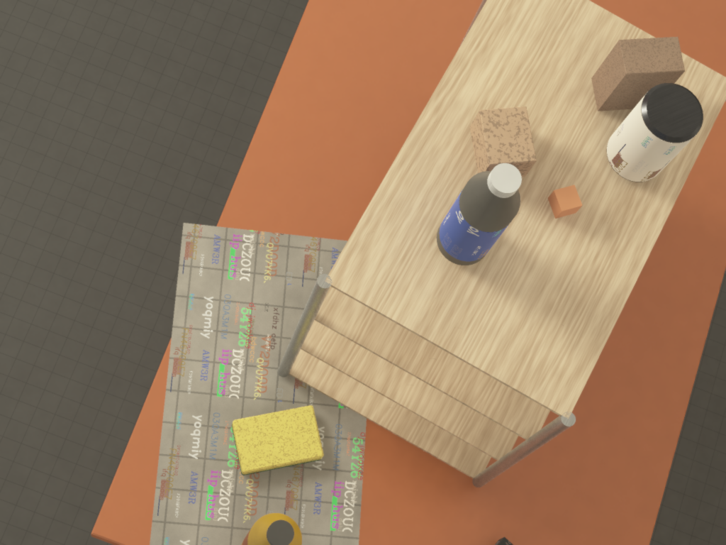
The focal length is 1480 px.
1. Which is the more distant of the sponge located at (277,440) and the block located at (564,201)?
The sponge
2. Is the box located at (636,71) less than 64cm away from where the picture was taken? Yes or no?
No
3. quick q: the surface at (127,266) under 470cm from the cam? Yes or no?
Yes
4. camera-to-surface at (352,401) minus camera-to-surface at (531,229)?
33cm
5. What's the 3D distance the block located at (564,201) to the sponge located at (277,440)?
52cm
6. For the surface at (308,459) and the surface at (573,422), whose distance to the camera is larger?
The surface at (308,459)
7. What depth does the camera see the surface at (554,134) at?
161cm
